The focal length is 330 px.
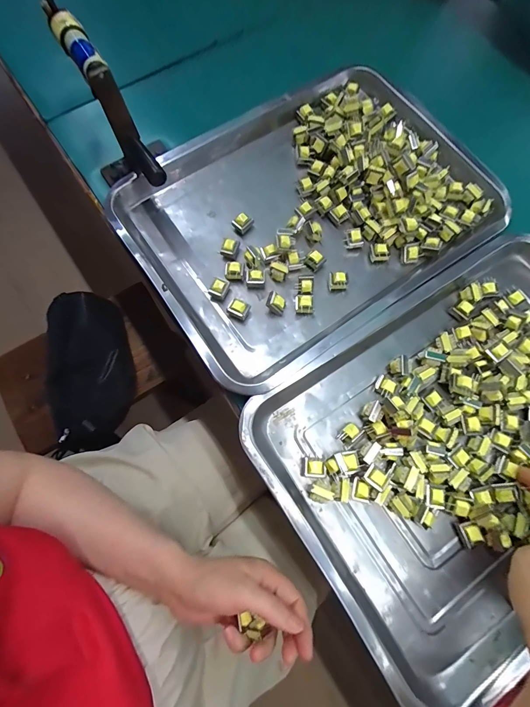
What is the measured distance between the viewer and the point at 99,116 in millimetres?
399

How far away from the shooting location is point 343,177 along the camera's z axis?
0.36 metres

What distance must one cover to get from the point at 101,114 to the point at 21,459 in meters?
0.40

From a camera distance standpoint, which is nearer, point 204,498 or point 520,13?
point 204,498

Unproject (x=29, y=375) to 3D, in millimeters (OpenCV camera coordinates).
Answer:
(-428, 39, 605)

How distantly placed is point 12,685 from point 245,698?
342mm

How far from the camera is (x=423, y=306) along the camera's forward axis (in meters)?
0.34

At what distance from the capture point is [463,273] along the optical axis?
346mm

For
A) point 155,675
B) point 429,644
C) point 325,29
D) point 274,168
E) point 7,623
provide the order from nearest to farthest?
1. point 7,623
2. point 429,644
3. point 155,675
4. point 274,168
5. point 325,29

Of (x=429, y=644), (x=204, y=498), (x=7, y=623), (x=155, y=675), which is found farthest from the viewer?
(x=204, y=498)

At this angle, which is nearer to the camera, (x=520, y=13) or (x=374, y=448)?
(x=374, y=448)

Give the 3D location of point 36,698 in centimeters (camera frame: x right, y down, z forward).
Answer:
(-12.7, 19.1, 18.4)

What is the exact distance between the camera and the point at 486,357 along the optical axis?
0.32 meters

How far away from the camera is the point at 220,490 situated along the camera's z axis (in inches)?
18.45

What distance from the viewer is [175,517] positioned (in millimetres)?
424

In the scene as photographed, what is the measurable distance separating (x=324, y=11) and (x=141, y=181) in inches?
18.49

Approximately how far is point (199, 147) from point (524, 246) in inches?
14.66

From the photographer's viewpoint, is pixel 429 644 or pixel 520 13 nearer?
pixel 429 644

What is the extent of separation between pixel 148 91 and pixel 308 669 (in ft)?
3.51

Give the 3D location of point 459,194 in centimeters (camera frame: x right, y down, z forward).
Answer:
(22.1, -18.0, 37.7)

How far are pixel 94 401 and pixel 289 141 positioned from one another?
52.1cm

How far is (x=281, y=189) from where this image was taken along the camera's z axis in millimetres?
379

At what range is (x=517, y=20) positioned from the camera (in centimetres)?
60.0
